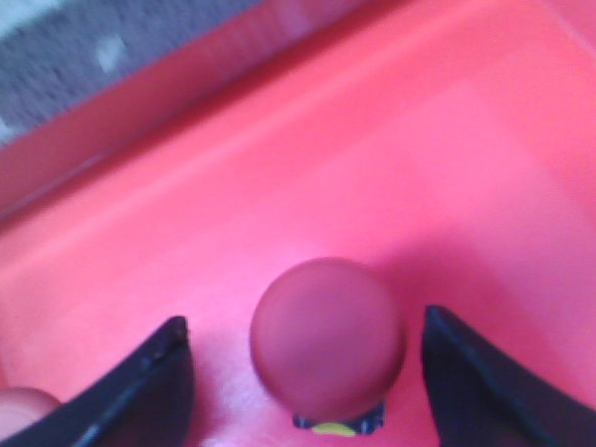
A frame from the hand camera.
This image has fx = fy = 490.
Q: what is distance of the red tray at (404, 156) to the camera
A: 21.4cm.
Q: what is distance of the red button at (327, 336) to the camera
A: 12.1cm.
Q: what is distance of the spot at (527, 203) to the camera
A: 20.0cm.
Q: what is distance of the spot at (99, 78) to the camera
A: 17.6cm.
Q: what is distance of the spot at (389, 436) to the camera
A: 18.1cm.
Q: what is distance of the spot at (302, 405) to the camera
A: 11.8cm.
